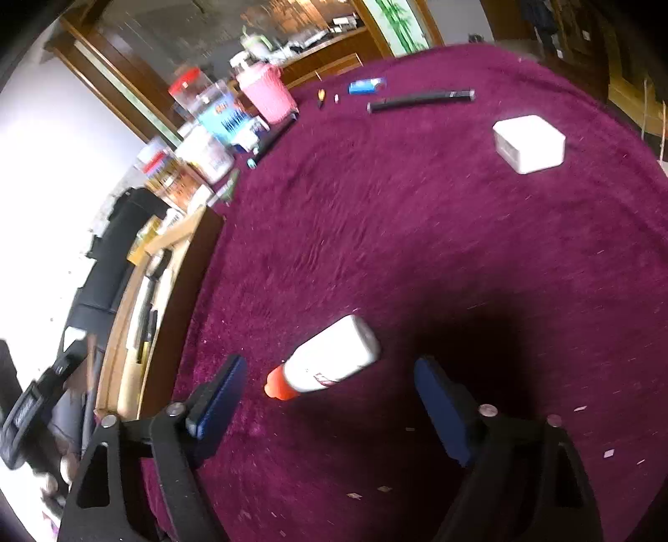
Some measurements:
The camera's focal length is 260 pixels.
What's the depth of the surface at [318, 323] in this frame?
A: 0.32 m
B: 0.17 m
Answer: B
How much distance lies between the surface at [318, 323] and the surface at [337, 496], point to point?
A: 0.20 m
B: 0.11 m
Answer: B
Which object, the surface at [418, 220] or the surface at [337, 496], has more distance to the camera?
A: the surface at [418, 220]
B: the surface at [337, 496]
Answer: A
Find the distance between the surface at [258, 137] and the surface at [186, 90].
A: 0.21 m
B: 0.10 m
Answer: A
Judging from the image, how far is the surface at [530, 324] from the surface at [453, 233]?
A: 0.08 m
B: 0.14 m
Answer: A
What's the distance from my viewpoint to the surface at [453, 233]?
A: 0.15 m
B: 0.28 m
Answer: A
